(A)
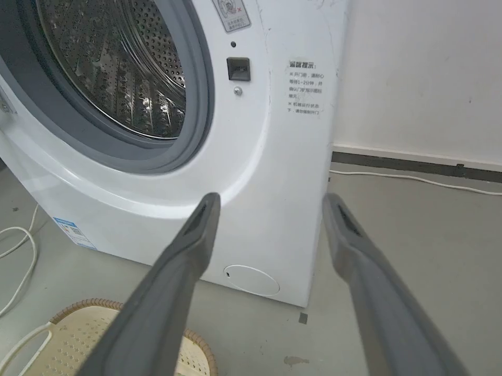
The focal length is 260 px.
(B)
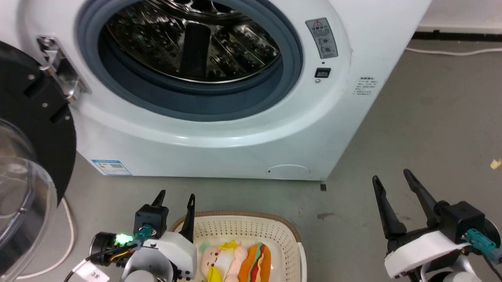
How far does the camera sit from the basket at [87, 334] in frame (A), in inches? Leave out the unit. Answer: 18.1
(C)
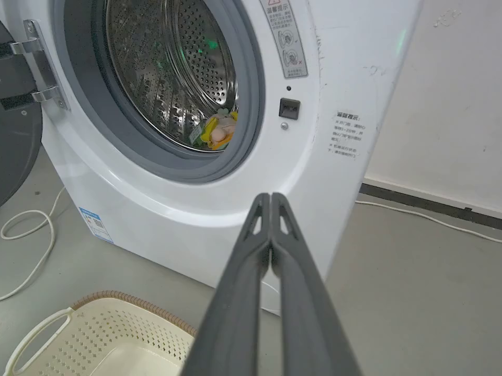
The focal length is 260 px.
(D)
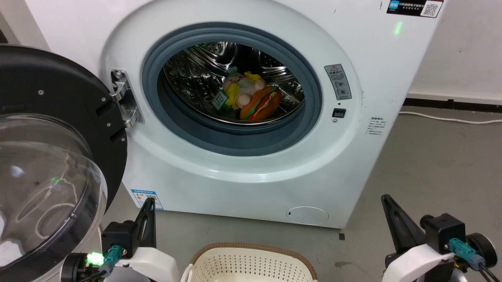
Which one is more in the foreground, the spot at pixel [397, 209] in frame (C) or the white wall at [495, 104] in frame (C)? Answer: white wall at [495, 104] in frame (C)
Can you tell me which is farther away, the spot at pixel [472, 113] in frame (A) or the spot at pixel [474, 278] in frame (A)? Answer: spot at pixel [472, 113] in frame (A)
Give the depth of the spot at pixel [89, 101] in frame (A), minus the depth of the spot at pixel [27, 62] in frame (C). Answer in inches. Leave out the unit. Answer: 2.6
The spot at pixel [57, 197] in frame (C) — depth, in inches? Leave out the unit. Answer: 34.9
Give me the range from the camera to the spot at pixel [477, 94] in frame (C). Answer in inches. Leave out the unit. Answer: 23.5
